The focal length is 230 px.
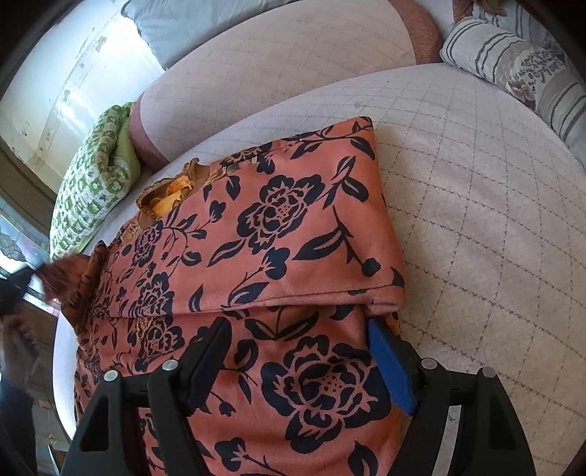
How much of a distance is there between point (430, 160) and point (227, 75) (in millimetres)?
402

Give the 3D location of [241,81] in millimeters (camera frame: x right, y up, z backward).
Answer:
(-104, 327, -320)

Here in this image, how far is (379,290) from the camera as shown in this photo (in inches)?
3.83

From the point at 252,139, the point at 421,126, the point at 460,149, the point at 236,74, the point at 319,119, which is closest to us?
the point at 460,149

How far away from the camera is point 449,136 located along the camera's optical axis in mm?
126

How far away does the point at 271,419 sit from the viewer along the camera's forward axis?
0.09 meters

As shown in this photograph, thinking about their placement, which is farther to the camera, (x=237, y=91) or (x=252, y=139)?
(x=237, y=91)

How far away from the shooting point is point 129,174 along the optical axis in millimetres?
426

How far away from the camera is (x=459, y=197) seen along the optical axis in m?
0.10

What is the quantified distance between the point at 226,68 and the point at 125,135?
1.077 ft

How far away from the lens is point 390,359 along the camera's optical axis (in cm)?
7.7

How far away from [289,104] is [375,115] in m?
0.15

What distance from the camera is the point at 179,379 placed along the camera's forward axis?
64 millimetres

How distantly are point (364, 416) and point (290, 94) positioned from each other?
44.8cm

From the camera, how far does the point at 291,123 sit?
23.0cm

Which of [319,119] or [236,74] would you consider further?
[236,74]

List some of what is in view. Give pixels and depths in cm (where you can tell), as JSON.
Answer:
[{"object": "pale pink-edged cushion", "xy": [275, 73], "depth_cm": 30.8}, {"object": "green-and-white patterned pillow", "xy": [92, 190]}, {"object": "quilted bed cover", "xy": [476, 183], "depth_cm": 10.1}, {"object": "striped floral pillow", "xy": [513, 66]}]

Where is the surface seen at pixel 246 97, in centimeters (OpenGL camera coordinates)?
(-9.6, 30.0, -34.2)
